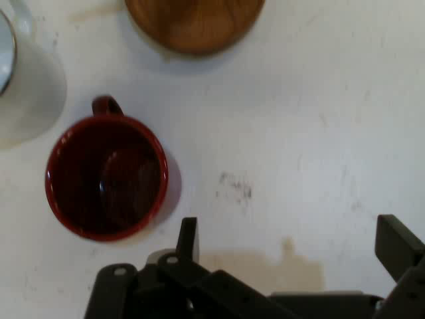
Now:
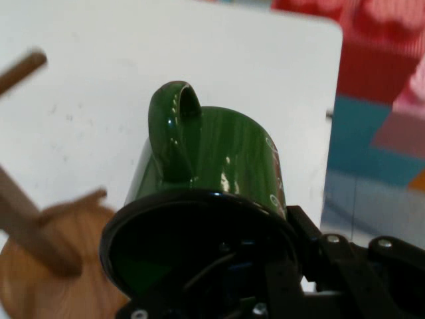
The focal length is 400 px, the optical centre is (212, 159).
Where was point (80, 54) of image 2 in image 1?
out of view
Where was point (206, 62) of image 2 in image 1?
out of view
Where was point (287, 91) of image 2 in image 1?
out of view
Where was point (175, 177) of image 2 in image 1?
moved
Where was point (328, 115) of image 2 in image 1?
out of view
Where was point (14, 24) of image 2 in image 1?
out of view
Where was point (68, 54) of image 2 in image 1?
out of view
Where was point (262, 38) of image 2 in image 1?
out of view
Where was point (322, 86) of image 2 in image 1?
out of view
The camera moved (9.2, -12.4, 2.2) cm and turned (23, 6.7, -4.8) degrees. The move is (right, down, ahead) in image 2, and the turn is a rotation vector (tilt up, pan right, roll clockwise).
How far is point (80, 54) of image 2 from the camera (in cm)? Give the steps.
Same point in image 1: out of view, so can't triangulate
Depth by eye ≈ 61.4 cm
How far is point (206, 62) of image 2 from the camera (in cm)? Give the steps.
Same point in image 1: out of view, so can't triangulate
Depth by eye ≈ 60.8 cm
